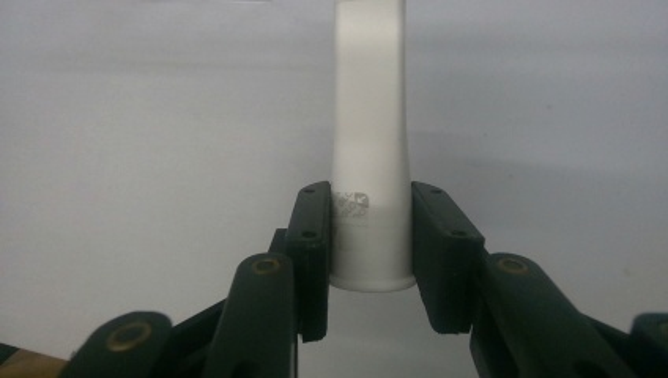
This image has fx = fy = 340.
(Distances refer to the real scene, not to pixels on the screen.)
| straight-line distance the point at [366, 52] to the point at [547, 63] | 11.3 cm |
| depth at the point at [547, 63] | 15.5 cm |
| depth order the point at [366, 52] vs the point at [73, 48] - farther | the point at [73, 48] |
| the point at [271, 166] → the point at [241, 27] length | 8.0 cm |
